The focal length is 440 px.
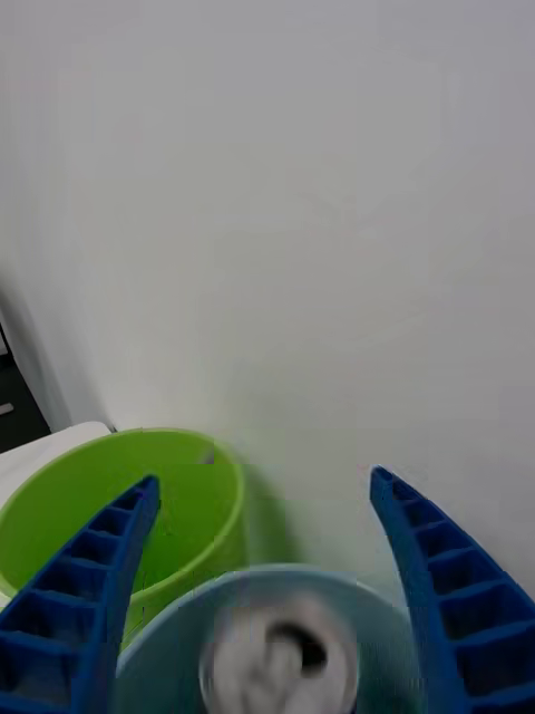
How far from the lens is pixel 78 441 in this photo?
0.75 meters

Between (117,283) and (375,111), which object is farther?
(117,283)

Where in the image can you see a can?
(256,663)

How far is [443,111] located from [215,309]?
197mm

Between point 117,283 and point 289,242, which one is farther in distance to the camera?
point 117,283

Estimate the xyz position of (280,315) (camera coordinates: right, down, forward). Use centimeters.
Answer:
(1.0, -2.5, 24.5)

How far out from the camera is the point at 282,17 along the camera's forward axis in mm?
177

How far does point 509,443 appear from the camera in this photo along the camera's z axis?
15.5 cm

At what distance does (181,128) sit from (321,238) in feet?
0.44

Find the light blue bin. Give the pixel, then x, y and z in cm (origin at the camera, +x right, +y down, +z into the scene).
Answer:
(336, 586), at (3.9, 11.9, 22.9)

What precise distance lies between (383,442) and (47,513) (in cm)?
26.4

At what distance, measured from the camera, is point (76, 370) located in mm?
903

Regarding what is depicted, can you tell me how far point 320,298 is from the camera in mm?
214

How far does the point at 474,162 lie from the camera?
5.31 inches

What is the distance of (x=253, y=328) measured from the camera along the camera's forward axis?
0.897 feet

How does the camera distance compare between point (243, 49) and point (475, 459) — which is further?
point (243, 49)

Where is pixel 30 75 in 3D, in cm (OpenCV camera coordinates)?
(-26.6, -32.7, 49.7)

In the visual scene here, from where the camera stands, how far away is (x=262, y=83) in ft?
0.65

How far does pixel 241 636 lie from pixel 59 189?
545 mm
